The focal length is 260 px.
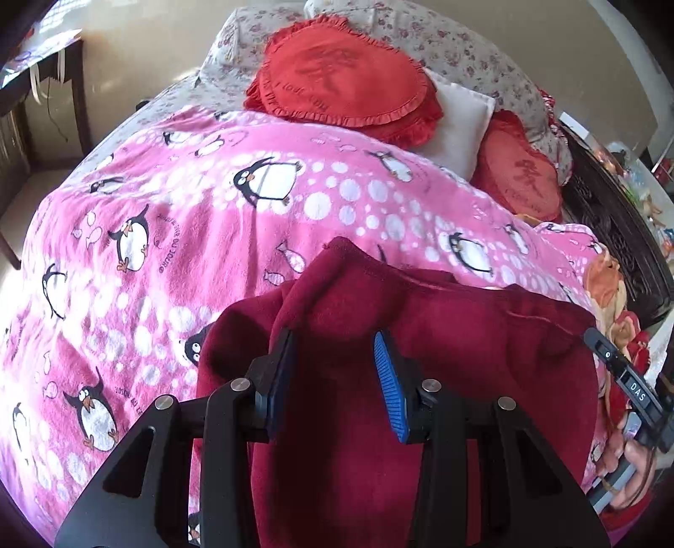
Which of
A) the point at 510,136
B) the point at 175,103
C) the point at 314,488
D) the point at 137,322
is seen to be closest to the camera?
the point at 314,488

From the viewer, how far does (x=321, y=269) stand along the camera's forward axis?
13.2 cm

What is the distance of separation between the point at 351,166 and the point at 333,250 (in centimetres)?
10.7

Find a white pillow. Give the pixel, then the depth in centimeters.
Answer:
(458, 122), 49.6 centimeters

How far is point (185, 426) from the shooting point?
6.3cm

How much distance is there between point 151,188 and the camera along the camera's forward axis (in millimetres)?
189

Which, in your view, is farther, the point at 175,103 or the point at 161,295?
the point at 175,103

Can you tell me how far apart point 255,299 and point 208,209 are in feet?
0.28

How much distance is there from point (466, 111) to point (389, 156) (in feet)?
1.58

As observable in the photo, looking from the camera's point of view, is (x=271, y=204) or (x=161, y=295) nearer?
(x=161, y=295)

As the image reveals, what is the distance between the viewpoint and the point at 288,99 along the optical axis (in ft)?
1.38

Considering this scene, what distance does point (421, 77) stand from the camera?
1.295 ft

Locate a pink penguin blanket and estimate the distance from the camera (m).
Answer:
(210, 219), 0.168 m

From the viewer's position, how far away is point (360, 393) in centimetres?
12.7

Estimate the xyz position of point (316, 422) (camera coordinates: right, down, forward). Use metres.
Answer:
(-0.008, 0.073, 0.115)

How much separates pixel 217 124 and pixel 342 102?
9.15 inches

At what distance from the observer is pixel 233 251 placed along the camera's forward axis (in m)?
0.16

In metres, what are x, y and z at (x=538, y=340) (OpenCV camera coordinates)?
(0.157, 0.050, 0.149)

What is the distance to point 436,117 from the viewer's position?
0.45m
